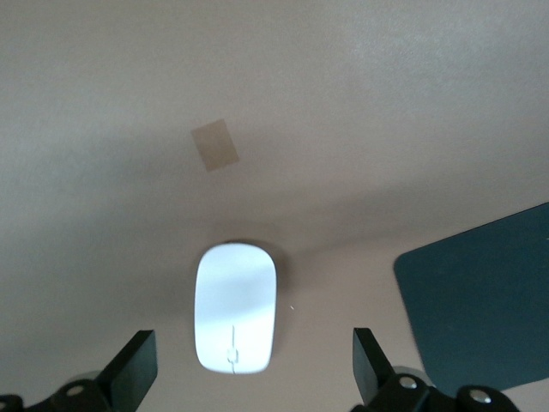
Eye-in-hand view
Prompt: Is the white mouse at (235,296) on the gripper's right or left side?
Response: Left!

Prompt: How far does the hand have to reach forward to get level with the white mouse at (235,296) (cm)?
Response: About 7.8 centimetres along the axis.

